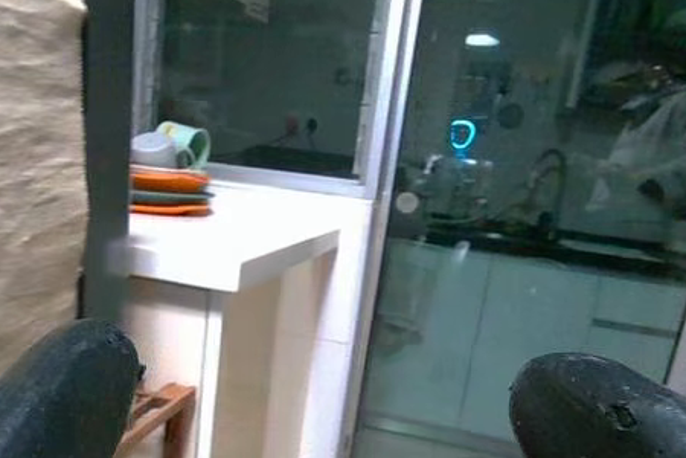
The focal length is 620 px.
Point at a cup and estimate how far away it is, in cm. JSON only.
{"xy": [192, 141], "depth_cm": 99.7}
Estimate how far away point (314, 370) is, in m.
1.157
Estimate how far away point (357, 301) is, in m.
1.132
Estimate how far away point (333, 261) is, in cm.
110.9
